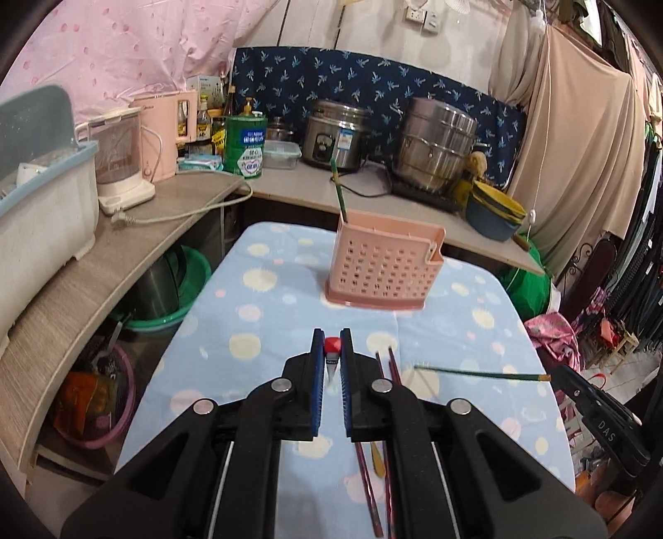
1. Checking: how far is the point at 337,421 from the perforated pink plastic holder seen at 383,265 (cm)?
23.7
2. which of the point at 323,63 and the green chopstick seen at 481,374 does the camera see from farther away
point at 323,63
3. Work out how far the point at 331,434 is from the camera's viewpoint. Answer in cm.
25.5
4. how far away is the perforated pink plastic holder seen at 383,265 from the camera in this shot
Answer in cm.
39.1
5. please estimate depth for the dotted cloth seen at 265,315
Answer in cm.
38.2
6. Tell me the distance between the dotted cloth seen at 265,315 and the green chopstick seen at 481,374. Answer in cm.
36.9
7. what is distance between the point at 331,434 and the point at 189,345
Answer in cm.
22.4
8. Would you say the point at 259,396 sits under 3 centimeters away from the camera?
No
